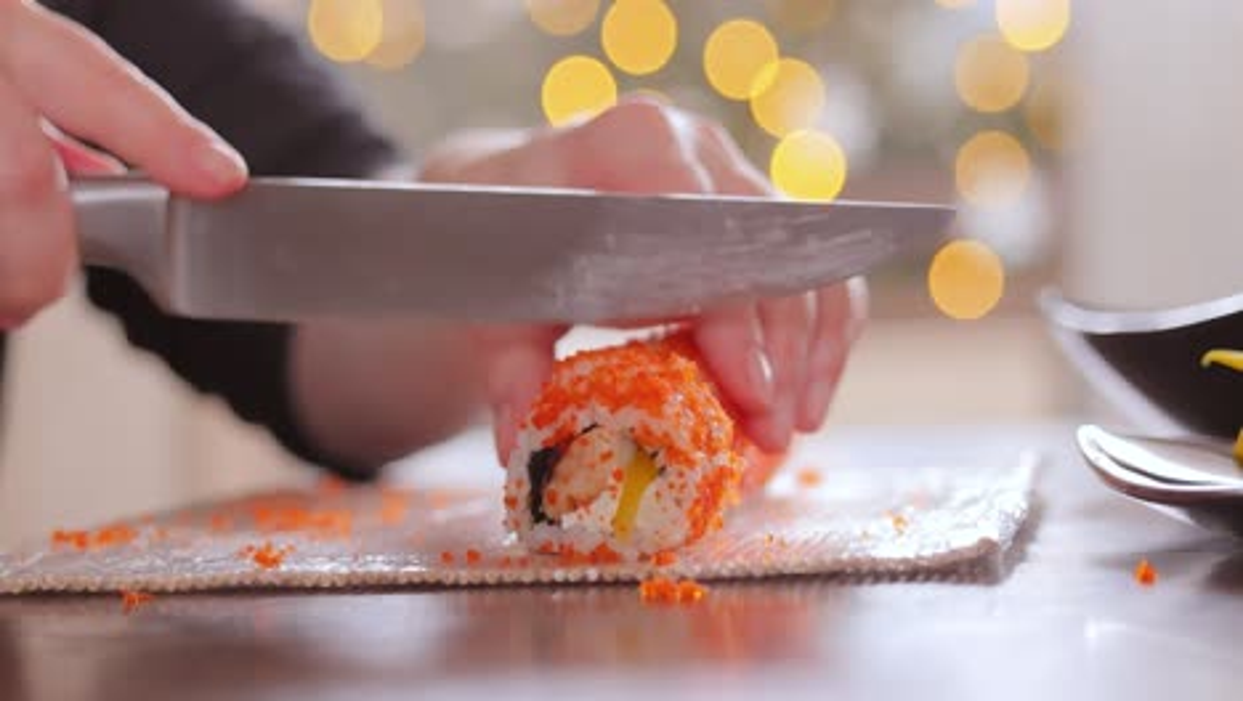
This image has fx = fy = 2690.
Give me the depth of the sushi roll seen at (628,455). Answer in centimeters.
The sushi roll seen at (628,455) sits about 62.6 cm away.

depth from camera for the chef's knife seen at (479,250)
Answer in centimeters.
Estimated at 68.3 cm.

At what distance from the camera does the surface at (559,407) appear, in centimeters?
I'd say 63.3 cm.

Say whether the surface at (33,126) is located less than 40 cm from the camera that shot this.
No.

